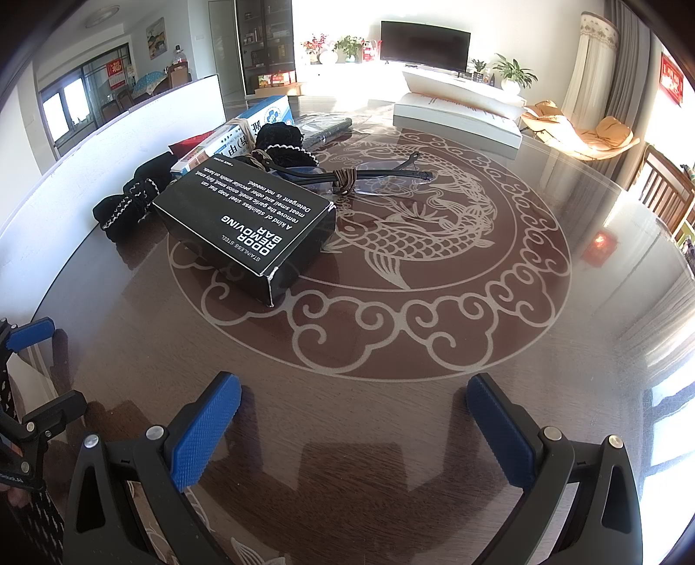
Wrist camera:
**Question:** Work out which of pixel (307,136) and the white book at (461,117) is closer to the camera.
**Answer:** pixel (307,136)

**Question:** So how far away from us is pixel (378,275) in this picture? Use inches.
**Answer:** 6.1

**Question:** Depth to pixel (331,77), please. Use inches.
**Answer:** 82.7

